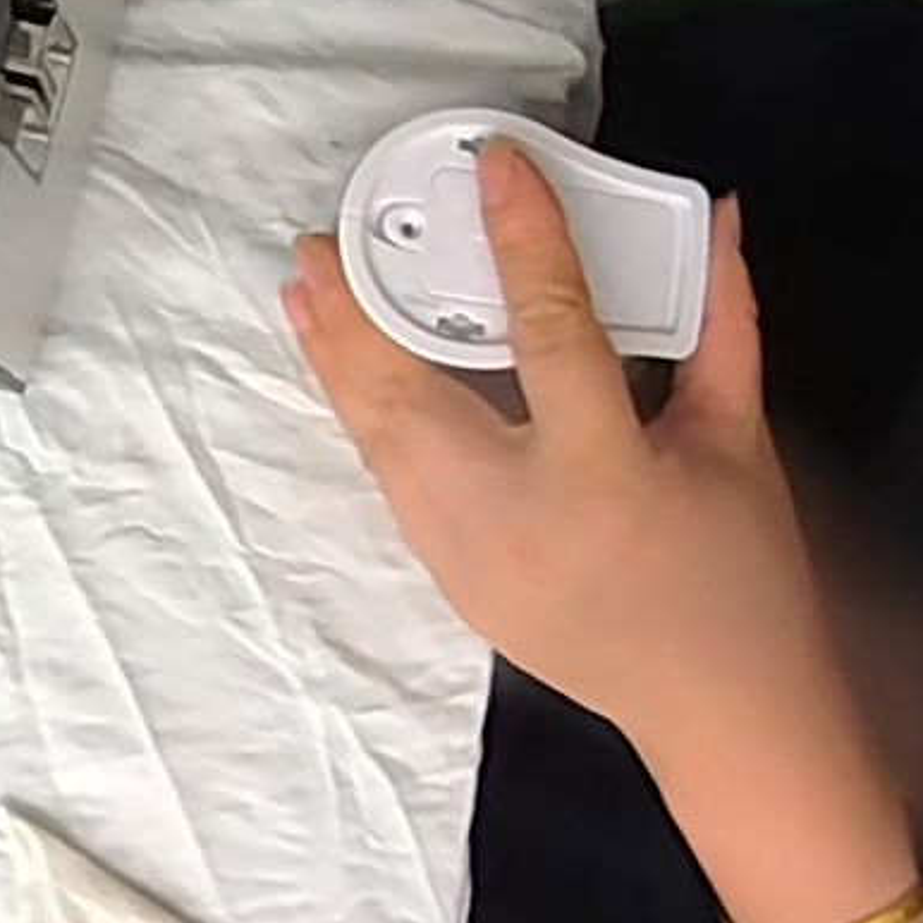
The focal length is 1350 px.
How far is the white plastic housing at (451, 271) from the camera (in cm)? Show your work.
Edges: (336, 240), (709, 240)
Real size ≈ 9.0 cm
Apparent size = 709 − 336 = 373 px
Distance from the camera = focal length × real size / apparent size = 1350 × 9.0 / 373 = 32.6 cm
